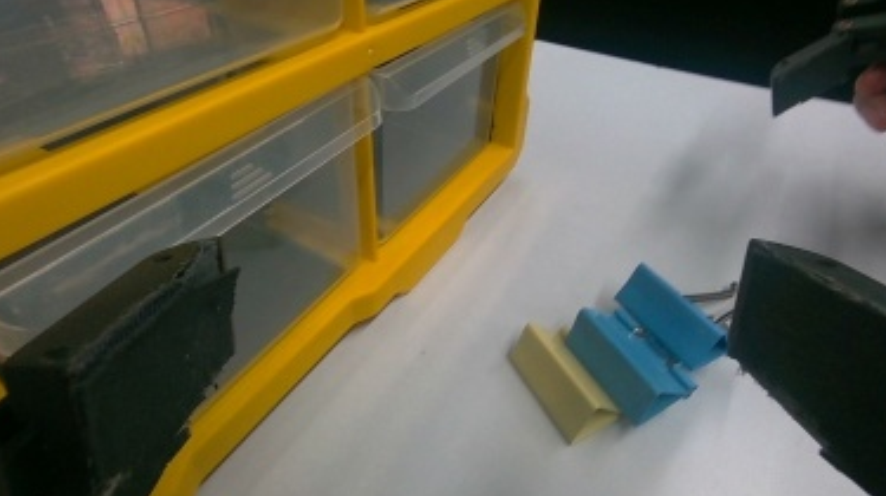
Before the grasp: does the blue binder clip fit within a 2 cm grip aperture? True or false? false
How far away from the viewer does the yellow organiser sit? 12.6 cm
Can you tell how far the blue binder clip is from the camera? 19.4 cm
